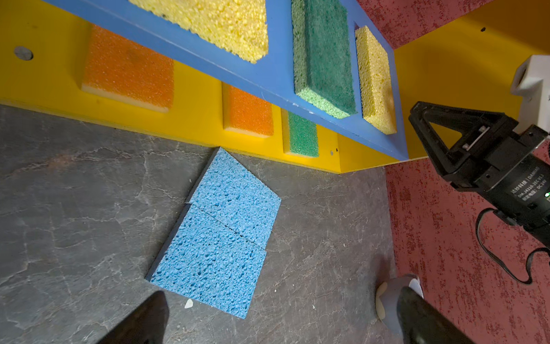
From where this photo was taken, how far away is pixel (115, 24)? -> About 11.0cm from the camera.
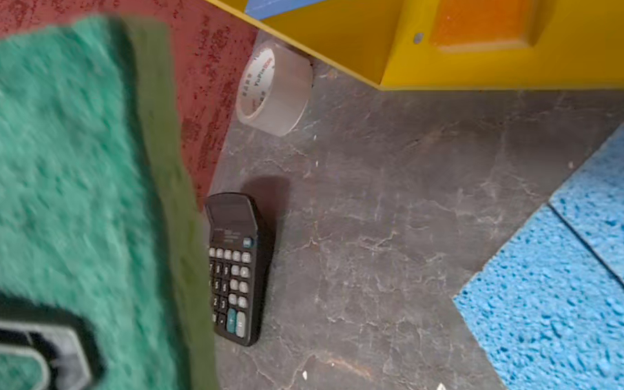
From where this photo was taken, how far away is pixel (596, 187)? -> About 23.3cm from the camera.
